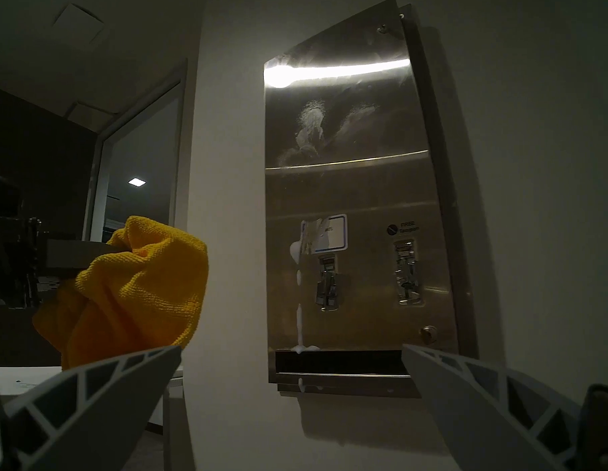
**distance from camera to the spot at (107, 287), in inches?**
9.7 inches

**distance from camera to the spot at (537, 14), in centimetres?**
48.5 centimetres

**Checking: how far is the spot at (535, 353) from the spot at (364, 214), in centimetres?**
30.7 centimetres

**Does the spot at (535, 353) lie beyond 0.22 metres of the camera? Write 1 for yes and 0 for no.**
1

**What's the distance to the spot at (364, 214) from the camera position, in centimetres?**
51.2 centimetres

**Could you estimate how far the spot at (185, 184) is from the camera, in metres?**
1.337 metres

